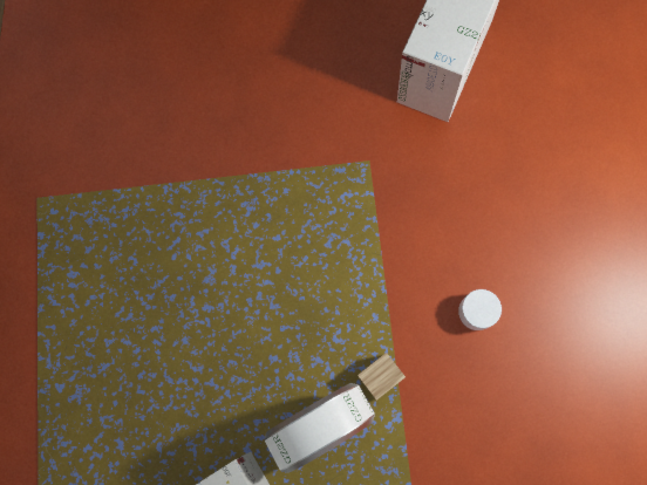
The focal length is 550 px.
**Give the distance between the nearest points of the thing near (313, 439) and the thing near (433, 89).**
0.266 metres

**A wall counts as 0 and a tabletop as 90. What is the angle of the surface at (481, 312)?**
90°

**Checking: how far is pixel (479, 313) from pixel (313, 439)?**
0.182 metres

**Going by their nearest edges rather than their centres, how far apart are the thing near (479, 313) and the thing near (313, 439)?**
0.111 metres

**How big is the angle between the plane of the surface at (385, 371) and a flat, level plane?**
0°

